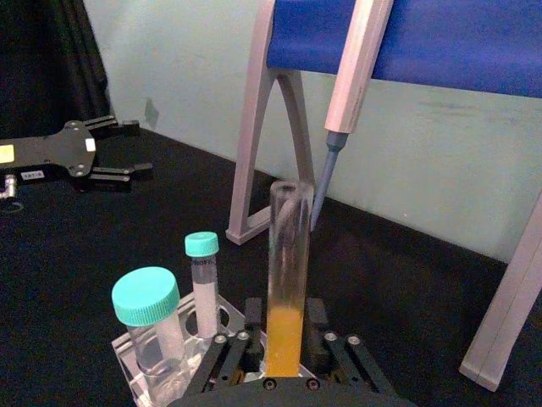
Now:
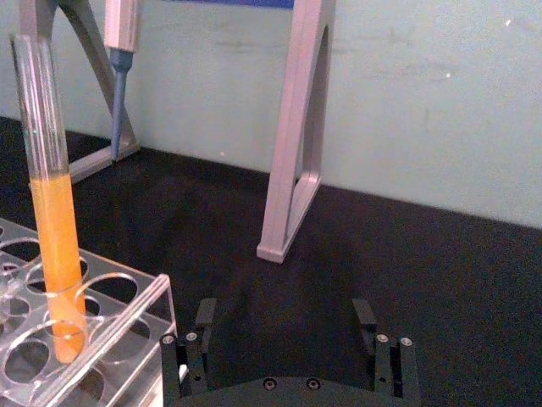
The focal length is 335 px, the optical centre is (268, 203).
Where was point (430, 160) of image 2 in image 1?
out of view
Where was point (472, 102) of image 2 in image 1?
out of view
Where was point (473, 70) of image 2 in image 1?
out of view
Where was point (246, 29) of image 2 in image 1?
[464, 90]
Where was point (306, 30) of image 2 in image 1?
out of view
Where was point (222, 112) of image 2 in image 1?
[414, 173]
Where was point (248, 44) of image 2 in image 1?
[463, 106]
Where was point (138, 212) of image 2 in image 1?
[321, 278]
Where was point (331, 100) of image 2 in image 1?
out of view
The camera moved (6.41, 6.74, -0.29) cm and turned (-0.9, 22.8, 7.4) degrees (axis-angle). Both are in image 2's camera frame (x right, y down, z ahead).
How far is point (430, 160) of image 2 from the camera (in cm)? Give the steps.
Match in image 1: out of view, so can't triangulate
Estimated depth ~ 39.0 cm
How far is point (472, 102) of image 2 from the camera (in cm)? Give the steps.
Match in image 1: out of view, so can't triangulate
Estimated depth ~ 35.1 cm
